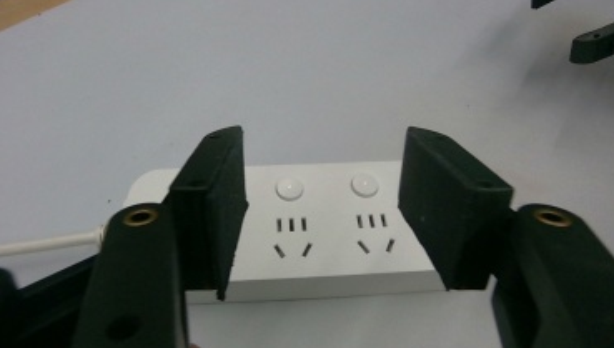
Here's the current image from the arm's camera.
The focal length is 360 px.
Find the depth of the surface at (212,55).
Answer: 0.317 meters
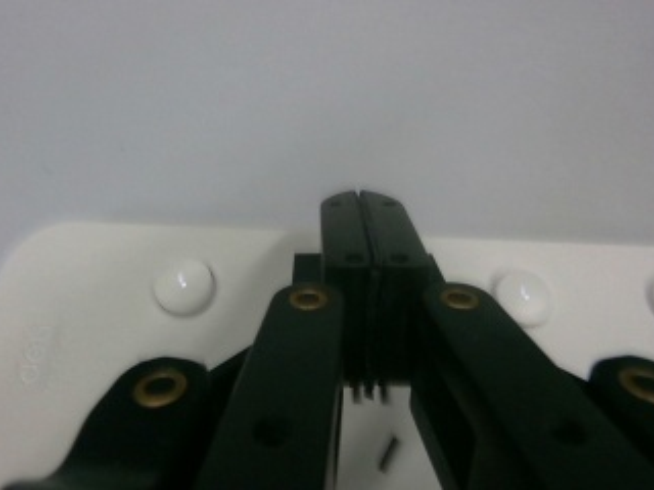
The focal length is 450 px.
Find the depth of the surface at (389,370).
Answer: 0.086 meters
